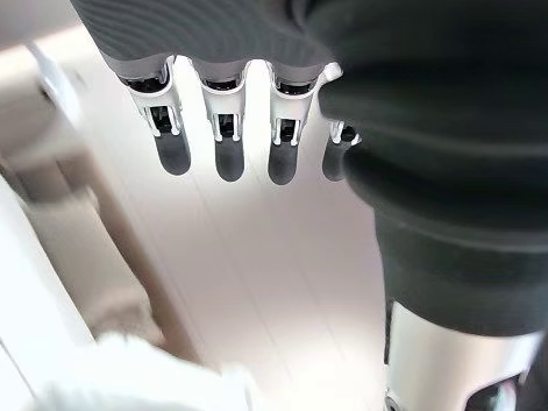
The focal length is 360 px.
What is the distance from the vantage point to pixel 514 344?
0.078 meters

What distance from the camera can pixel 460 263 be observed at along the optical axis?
0.231ft

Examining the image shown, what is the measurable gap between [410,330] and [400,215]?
0.034m

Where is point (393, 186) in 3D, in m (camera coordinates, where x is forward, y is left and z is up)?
(0.069, -0.022, 0.003)

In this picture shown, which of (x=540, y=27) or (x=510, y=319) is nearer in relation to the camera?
(x=540, y=27)

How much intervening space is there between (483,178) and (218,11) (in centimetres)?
5.4

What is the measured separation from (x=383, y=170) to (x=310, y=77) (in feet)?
0.277

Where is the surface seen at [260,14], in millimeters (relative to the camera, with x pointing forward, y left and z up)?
(70, 3, 34)

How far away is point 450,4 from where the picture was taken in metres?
0.051

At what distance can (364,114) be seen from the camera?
6.4cm

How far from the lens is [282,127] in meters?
0.175

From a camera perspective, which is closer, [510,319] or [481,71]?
[481,71]

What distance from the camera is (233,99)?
0.521ft

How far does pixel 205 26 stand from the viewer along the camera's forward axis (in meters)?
0.076

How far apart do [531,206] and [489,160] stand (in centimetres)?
1.1

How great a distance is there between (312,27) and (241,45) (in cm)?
2.1

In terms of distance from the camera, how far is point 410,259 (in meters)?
0.078

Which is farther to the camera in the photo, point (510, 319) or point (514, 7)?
point (510, 319)

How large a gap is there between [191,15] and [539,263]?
0.255 ft

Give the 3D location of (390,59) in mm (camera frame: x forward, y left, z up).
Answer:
(59, -17, 21)

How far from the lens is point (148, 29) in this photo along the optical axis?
3.15 inches
